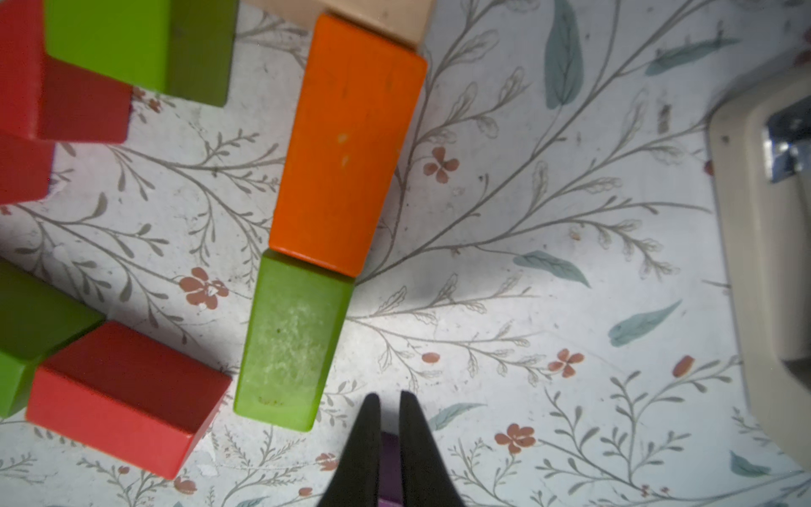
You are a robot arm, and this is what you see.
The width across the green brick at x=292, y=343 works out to 1.2 inches.
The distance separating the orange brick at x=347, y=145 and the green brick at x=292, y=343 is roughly 2.4 inches.
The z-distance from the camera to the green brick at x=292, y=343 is 3.7 inches.
